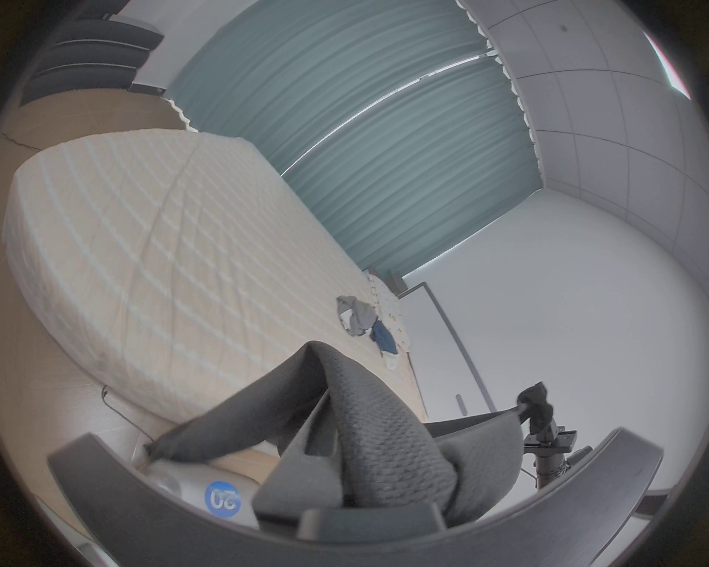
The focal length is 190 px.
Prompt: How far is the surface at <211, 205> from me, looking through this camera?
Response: 51.0 centimetres

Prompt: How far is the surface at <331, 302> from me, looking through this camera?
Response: 92.8 centimetres

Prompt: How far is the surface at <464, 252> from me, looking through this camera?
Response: 189.9 centimetres

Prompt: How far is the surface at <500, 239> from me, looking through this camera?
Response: 168.0 centimetres

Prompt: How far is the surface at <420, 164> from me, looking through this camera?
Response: 155.4 centimetres

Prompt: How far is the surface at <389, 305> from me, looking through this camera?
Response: 154.3 centimetres

